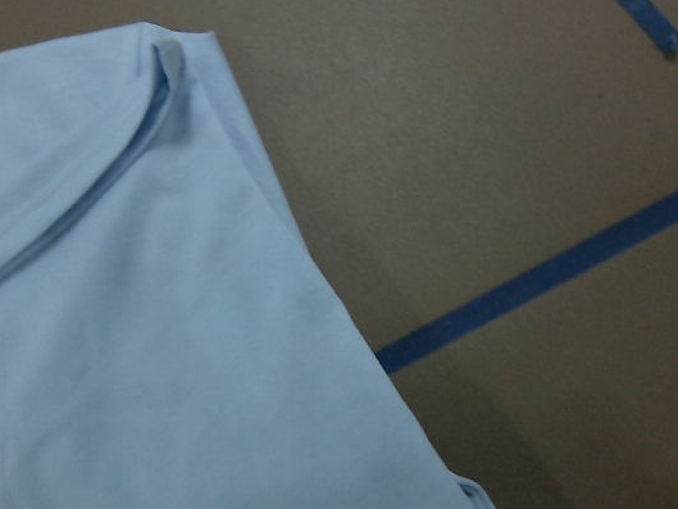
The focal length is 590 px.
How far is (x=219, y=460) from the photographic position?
0.650 feet

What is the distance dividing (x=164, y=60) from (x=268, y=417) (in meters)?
0.15

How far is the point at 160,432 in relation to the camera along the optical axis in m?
0.20

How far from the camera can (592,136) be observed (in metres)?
0.21

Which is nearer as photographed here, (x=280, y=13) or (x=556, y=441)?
(x=556, y=441)

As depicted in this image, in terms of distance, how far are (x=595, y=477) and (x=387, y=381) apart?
7.0 centimetres

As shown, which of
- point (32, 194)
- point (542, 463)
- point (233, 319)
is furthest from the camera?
point (32, 194)

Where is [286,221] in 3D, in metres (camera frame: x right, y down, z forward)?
(-0.020, -0.013, 0.224)

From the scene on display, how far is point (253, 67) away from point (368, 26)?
0.05 meters

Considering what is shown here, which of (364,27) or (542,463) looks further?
(364,27)

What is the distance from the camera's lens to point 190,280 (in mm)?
219

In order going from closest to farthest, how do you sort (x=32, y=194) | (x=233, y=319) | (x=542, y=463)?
(x=542, y=463) → (x=233, y=319) → (x=32, y=194)

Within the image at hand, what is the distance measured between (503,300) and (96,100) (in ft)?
0.60

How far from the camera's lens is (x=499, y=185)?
21.6cm

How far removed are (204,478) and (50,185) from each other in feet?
0.44

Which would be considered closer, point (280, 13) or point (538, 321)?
point (538, 321)

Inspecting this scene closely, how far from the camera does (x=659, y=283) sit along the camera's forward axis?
19.8 centimetres

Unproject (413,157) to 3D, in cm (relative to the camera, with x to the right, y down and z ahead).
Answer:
(2.8, -3.6, 22.4)

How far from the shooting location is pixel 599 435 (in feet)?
0.62

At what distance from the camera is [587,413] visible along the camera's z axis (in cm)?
19.1

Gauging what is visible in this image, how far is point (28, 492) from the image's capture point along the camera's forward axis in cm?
20.8

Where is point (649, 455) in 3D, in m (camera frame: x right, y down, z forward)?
(0.096, 0.062, 0.185)

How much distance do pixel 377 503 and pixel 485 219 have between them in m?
0.10
